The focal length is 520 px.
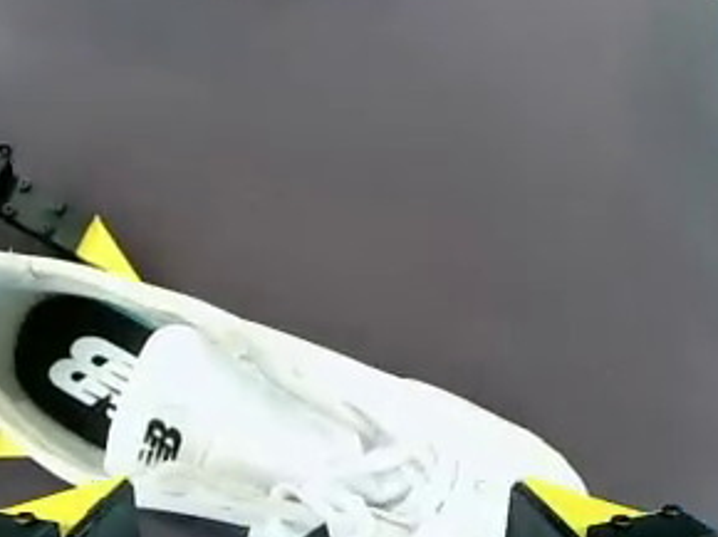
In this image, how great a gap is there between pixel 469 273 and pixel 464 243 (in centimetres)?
1.7

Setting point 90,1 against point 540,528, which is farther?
point 90,1

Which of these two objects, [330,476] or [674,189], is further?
[674,189]

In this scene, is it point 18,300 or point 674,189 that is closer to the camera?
point 18,300

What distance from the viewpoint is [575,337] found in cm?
27.6

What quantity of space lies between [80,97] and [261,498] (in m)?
0.264

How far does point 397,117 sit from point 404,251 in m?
0.084

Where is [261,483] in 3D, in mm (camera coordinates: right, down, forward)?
(-30, 67, 150)

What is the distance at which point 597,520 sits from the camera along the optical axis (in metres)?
0.085

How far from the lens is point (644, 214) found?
0.308 m

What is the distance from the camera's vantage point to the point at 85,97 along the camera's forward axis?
280 mm

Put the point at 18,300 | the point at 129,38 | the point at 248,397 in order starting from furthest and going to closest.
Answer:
1. the point at 129,38
2. the point at 18,300
3. the point at 248,397

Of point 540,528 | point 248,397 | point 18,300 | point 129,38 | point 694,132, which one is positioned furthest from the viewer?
point 694,132

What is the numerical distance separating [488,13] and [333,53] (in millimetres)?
125

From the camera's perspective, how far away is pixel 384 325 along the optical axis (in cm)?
26.4

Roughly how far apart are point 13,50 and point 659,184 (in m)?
0.460

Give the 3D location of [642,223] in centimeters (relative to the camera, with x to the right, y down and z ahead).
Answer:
(18.6, -3.1, 30.5)

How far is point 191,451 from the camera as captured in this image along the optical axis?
14.4 cm

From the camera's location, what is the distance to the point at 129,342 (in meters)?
0.203

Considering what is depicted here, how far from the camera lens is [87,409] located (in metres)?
0.194

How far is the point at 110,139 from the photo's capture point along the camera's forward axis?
10.79 inches

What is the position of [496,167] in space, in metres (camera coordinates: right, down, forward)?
(0.082, -0.061, 0.300)

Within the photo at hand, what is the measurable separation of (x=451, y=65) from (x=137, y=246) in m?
0.223
